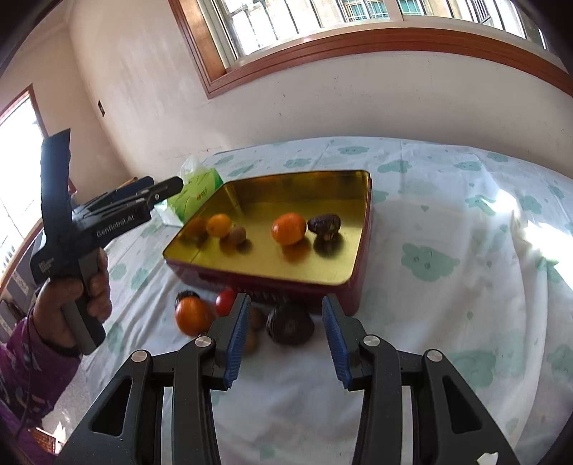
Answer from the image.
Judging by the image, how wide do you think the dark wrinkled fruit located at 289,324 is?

The dark wrinkled fruit located at 289,324 is approximately 3.6 cm in width.

